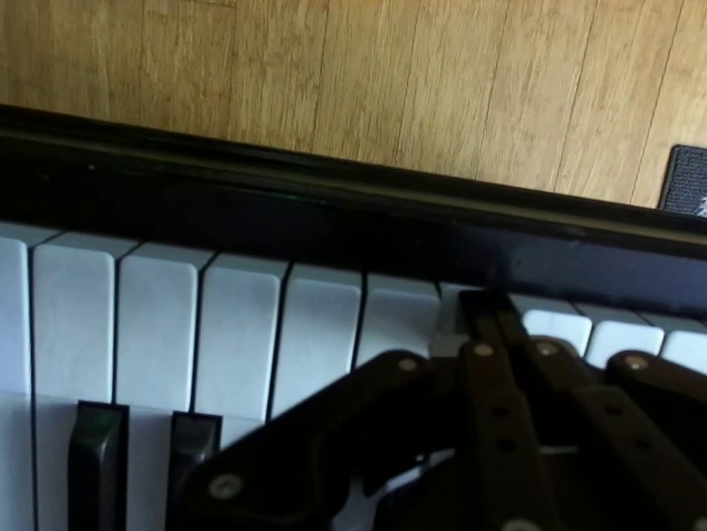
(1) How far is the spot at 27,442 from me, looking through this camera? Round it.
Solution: About 0.17 meters from the camera.
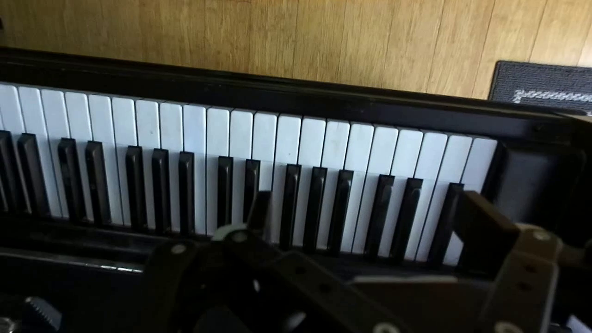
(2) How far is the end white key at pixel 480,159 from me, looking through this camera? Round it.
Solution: About 0.32 meters from the camera.
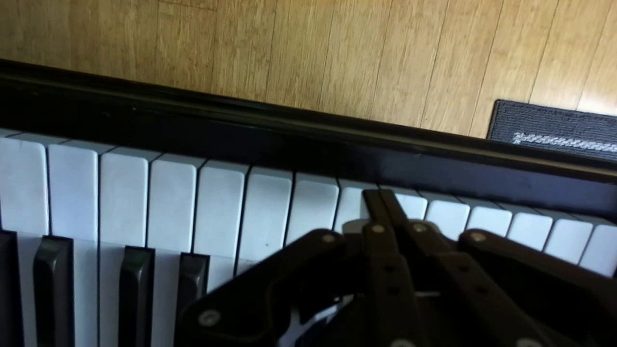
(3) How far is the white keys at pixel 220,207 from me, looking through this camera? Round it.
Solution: About 0.17 meters from the camera.
